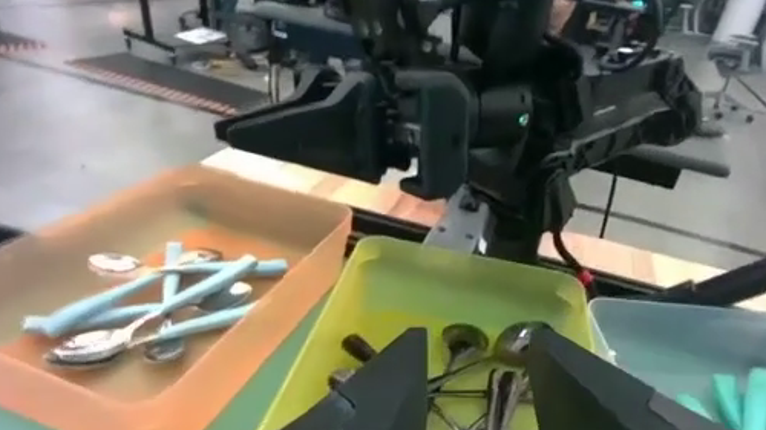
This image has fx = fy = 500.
Along the tool's pointing axis, how far past the tip is the orange tray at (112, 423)? Answer in cm. A rough figure will do. Tell me briefly.
=> Roughly 12 cm.
Right or left: which way to slide the gripper toward the orange tray? Tell me briefly.
=> Confirmed: left.
From the camera's perspective on the wrist, up or down to point at the orange tray? Answer in a sentence.
=> Nudge it down.
